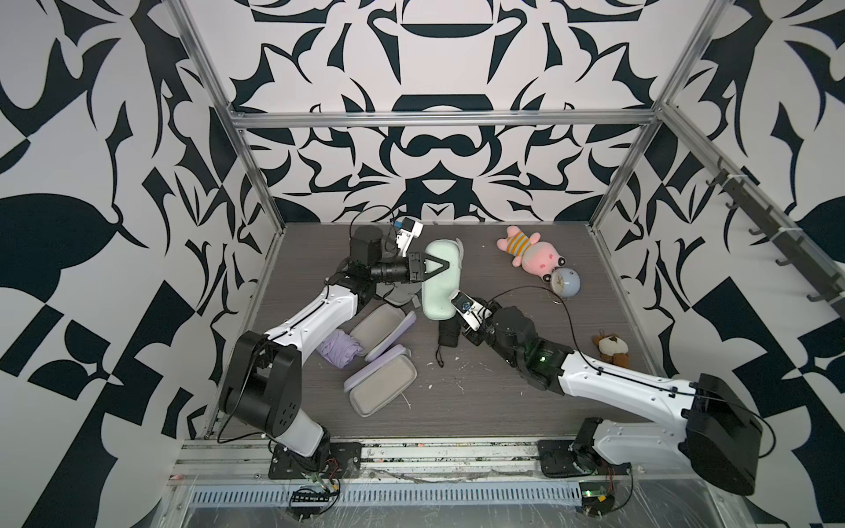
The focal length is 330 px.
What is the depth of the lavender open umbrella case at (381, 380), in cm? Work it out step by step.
Real span ≈ 18.8 cm
Opposite edges: (350, 403), (412, 358)
Apparent span = sqrt((412 - 350)^2 + (403 - 358)^2) = 77 px
Distance = focal length * real span / apparent span = 330 * 18.8 / 77 = 80.6 cm
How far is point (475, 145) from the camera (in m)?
1.04
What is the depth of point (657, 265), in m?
0.96
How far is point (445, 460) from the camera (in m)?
0.76
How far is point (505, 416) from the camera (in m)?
0.82
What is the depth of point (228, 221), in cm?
96.6
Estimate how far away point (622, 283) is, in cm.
112.6
